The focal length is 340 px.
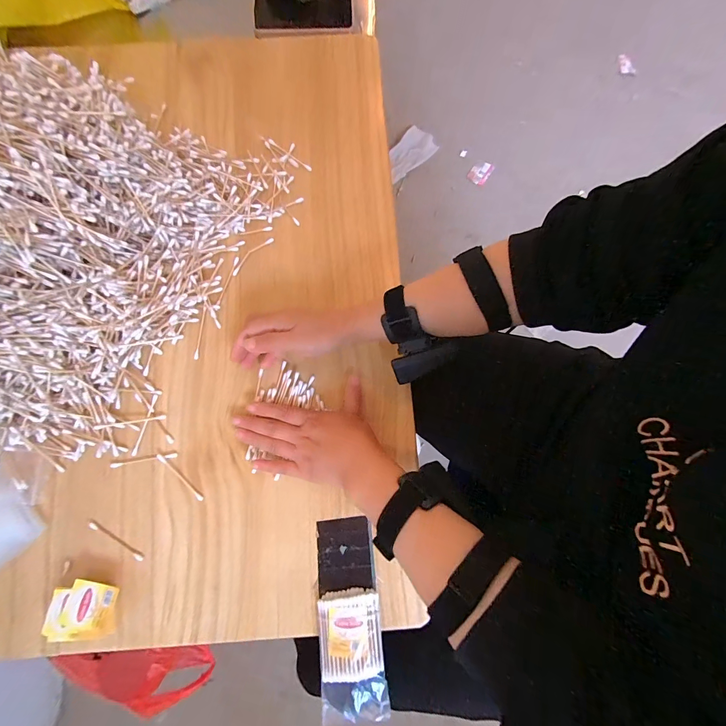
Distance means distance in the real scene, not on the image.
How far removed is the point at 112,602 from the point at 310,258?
1.427 ft

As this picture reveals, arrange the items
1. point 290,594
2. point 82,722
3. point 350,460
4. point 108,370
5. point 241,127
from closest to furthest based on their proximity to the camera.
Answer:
point 350,460, point 290,594, point 108,370, point 241,127, point 82,722

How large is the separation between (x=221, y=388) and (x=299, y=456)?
0.130 metres

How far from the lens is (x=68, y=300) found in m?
0.369

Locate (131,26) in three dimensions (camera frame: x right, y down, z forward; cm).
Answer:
(-40.2, -58.4, 58.3)

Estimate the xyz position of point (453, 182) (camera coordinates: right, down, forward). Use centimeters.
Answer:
(28.6, -57.2, 106.3)

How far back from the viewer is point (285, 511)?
37.2 cm

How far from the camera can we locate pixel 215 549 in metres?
0.361

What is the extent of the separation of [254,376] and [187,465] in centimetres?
12.4

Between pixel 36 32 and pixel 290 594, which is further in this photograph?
pixel 36 32

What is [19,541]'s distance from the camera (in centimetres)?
35.7

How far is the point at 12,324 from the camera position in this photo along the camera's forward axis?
1.118 ft

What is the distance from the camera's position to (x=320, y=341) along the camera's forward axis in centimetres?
34.6

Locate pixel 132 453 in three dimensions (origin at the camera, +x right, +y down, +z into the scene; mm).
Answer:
(-262, 103, 381)

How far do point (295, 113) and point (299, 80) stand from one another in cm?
5.4

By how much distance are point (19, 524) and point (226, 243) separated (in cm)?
38.7

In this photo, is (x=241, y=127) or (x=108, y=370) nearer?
(x=108, y=370)

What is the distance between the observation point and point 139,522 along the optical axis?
0.375 meters

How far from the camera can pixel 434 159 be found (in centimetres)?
105.4

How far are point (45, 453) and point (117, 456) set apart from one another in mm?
80

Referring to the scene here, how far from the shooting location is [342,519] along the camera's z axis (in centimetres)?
37.2

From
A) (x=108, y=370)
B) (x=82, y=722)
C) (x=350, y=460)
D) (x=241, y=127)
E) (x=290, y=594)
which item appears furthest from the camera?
(x=82, y=722)
